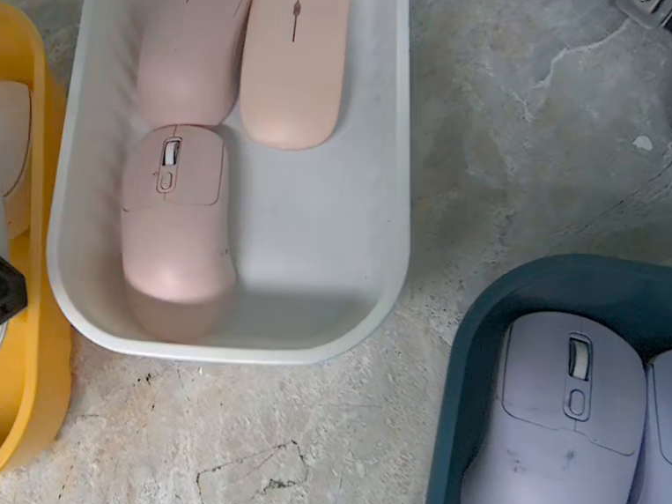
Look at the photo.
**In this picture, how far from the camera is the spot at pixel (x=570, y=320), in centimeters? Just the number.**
29.4

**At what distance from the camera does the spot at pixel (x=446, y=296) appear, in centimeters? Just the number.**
32.2

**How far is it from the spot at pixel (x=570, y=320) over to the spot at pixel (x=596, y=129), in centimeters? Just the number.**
10.9

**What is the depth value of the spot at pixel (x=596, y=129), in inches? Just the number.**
13.7

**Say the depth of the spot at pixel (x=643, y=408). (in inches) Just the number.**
11.1

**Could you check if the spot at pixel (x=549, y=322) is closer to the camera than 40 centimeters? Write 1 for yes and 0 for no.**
1

